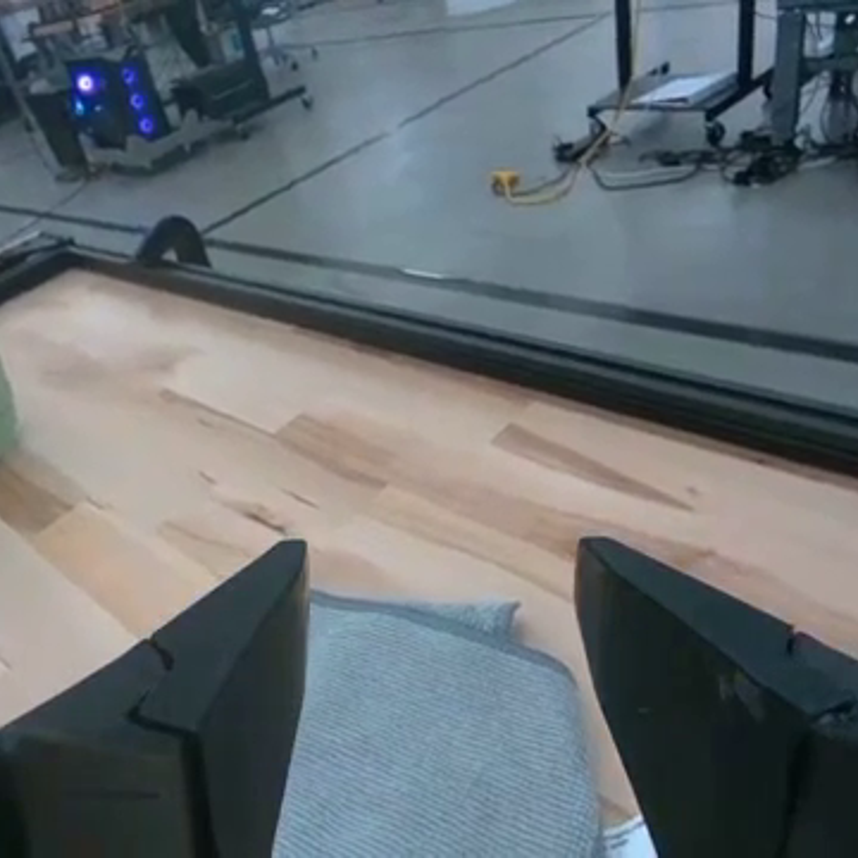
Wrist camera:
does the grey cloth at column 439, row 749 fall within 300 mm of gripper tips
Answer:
Yep.
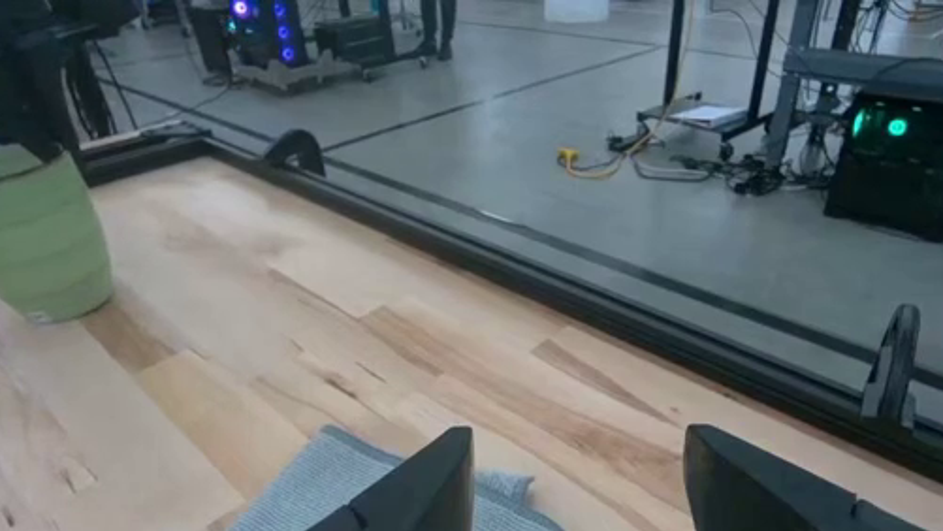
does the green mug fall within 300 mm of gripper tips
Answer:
Nope.
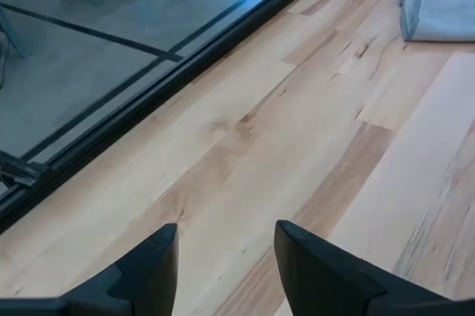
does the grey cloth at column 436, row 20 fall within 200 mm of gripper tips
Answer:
Nope.
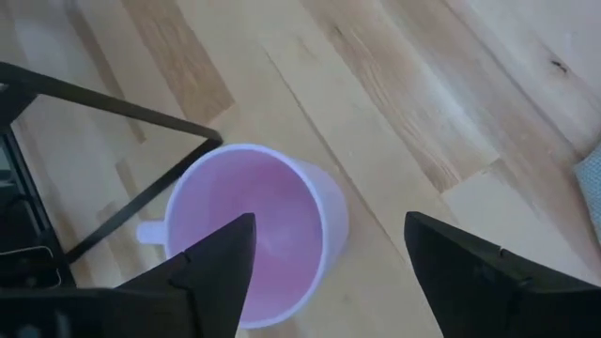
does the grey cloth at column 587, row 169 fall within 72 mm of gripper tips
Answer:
Nope.
